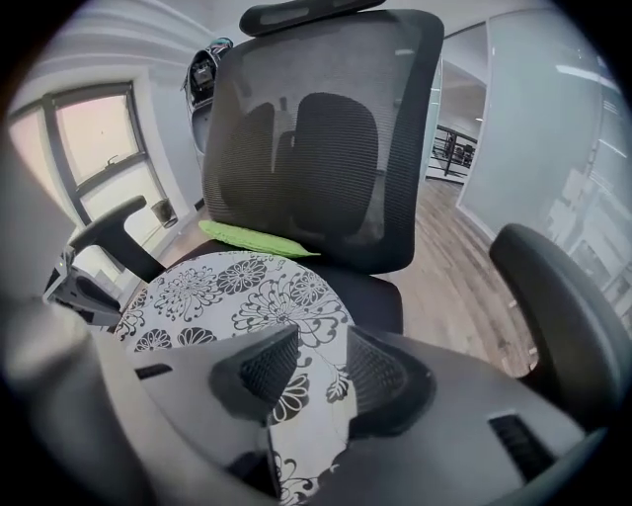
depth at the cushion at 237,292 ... 22.5 cm
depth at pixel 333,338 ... 15.8 cm
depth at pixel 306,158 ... 21.2 cm
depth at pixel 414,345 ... 6.5 cm
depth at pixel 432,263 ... 83.5 cm
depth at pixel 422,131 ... 13.9 cm
